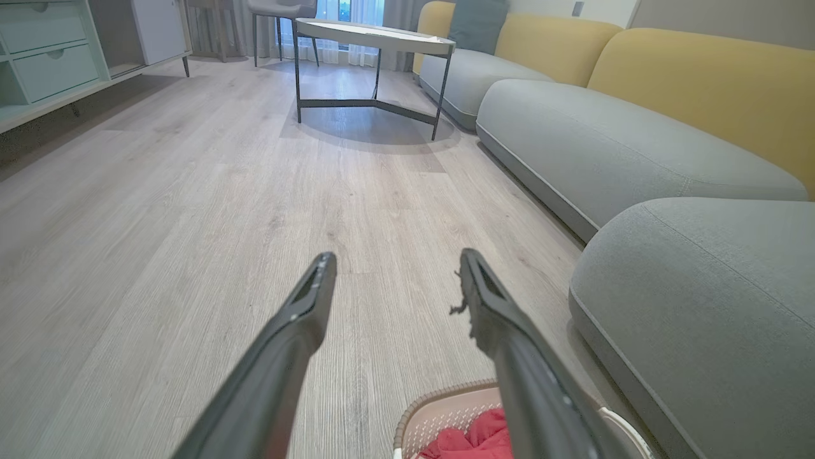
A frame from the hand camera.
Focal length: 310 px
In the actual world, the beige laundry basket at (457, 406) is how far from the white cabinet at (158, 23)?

231 centimeters.

